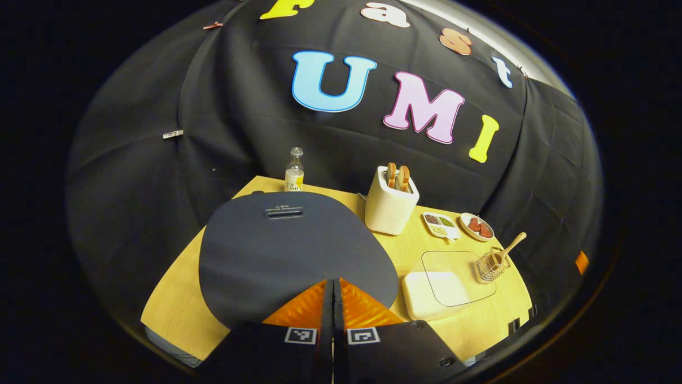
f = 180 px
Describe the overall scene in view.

A light wooden table stands in front of a black curtain decorated with colourful letters. On it are a large dark rounded board or mat, a white toaster, a bottle, small dishes of food and a small basket-like container with a handle sticking out. The orange-and-black tips of a gripper with printed markers reach in from the bottom.

Tell me the distance between the camera and the point at pixel (288, 245). Use inches.

About 7.0in

Pixel (216, 84) is it farther from camera than pixel (398, 301)? (yes/no)

Yes

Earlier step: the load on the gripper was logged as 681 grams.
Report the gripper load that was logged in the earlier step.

The logged gripper load was 681 grams.

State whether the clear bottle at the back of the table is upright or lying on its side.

The bottle is standing upright.

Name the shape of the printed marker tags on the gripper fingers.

Square or nearly square.

